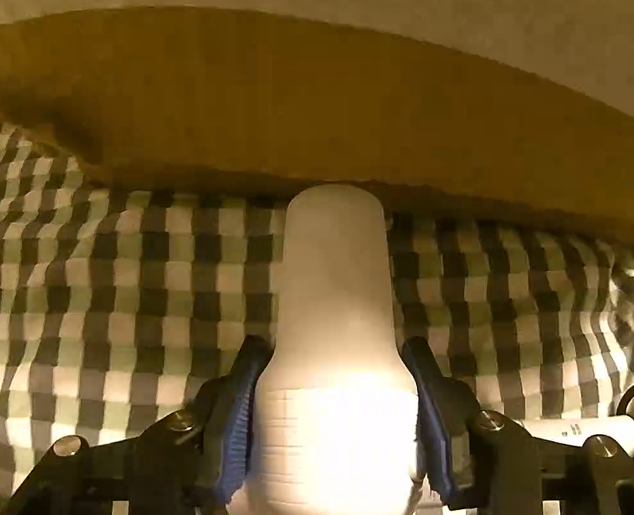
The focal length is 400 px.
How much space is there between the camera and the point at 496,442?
2.71 inches

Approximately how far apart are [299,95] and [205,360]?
8.1 cm

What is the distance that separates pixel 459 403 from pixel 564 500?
3.7 cm

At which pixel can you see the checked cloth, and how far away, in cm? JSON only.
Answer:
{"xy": [29, 295], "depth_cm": 11.6}

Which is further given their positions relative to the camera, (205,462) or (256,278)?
(256,278)

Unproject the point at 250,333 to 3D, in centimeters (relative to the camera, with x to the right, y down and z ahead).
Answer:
(-2.0, 2.3, 11.7)

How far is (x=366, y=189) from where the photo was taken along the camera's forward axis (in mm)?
112

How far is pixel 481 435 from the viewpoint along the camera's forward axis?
0.238 ft

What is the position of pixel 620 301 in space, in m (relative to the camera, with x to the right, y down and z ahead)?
(0.119, 0.019, 0.121)

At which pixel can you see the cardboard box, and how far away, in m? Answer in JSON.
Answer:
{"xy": [350, 97], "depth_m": 0.071}

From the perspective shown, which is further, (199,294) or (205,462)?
(199,294)

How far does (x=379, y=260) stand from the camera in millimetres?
104

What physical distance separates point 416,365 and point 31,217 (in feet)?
0.503

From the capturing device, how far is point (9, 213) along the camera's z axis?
0.131 metres

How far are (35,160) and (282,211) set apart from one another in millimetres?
123

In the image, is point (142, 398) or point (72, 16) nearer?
point (72, 16)

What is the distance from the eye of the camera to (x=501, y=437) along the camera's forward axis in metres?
0.070

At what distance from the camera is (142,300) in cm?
11.8

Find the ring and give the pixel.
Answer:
(633, 396)

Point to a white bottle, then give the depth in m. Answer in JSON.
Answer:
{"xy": [335, 283], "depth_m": 0.098}

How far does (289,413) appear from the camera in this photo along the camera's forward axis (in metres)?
0.083
